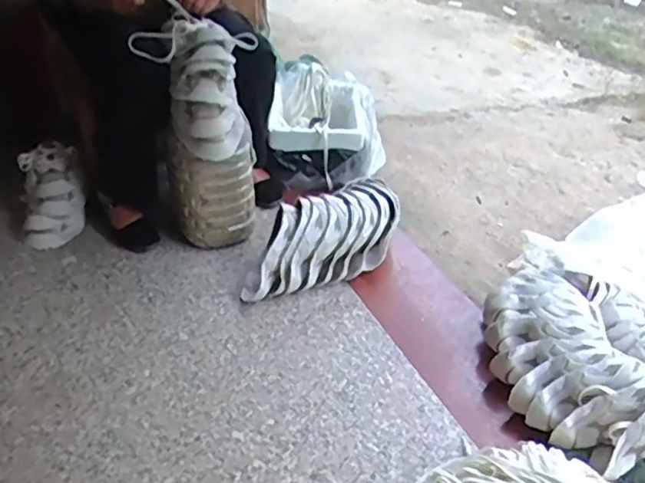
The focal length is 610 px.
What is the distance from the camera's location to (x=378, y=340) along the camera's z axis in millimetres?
1195

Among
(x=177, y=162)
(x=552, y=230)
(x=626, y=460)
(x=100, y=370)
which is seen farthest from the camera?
(x=552, y=230)

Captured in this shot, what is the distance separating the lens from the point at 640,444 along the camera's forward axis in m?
0.93

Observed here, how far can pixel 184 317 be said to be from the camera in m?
1.25

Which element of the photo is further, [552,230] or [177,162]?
[552,230]

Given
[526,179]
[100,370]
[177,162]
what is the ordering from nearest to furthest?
[100,370]
[177,162]
[526,179]

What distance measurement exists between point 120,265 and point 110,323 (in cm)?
20.2

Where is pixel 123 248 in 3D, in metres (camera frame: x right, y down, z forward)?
(-0.475, 0.017, 1.457)

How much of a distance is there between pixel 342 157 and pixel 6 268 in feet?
2.83

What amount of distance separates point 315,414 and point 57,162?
945mm

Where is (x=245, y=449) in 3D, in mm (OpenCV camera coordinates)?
(-127, 343, 1006)

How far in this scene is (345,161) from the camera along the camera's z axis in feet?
5.39

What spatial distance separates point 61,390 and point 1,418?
103 mm

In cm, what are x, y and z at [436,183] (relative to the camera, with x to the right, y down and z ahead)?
(34.0, -17.3, 182.0)

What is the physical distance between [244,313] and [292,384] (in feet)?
0.71

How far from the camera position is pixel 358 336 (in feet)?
3.95

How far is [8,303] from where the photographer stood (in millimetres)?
1297

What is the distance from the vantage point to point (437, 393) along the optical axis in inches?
43.83

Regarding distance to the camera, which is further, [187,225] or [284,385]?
[187,225]

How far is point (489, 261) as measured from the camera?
4.767ft

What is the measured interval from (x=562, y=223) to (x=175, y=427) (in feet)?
4.13

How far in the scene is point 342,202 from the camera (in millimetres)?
1351

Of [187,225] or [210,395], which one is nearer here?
[210,395]
